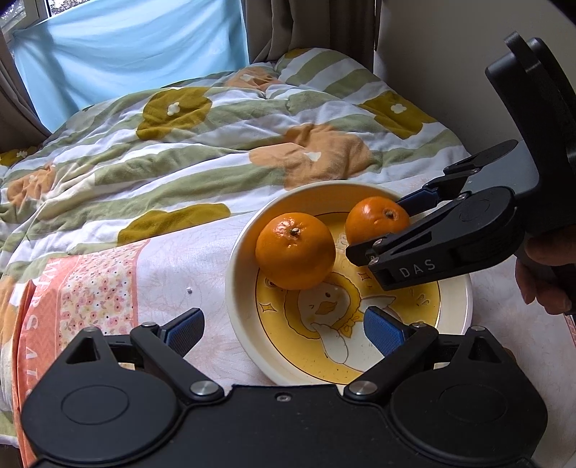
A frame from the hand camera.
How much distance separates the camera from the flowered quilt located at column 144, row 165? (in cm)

60.8cm.

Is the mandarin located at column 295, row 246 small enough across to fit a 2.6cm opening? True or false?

False.

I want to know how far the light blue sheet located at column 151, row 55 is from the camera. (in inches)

36.6in.

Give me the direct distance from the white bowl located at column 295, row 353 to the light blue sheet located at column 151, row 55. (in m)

1.416m.

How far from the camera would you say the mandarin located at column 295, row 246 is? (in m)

0.191m.

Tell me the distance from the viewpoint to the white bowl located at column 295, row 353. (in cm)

19.2cm.

